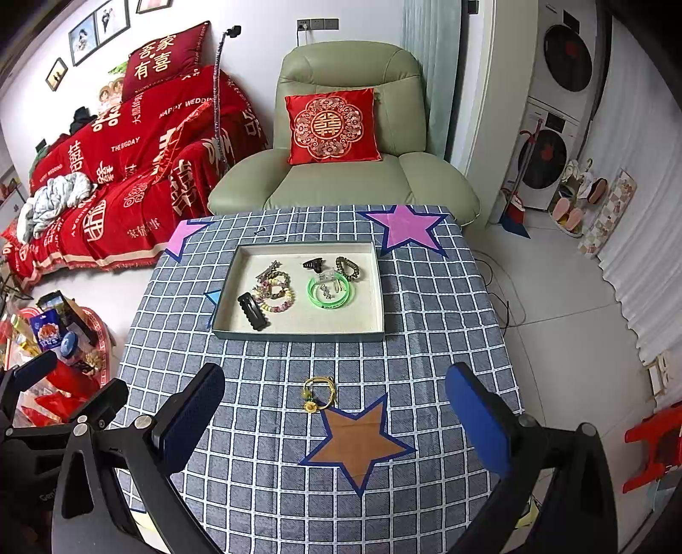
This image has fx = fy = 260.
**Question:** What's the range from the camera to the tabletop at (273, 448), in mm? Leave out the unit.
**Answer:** 325

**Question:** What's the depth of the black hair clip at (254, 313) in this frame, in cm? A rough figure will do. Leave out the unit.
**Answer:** 46

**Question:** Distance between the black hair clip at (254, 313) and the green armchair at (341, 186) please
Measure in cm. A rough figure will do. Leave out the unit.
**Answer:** 62

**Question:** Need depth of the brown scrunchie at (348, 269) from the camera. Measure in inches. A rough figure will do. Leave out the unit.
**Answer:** 21

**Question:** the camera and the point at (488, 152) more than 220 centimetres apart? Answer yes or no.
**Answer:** no

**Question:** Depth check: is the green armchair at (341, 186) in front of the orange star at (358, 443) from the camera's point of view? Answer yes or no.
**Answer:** no

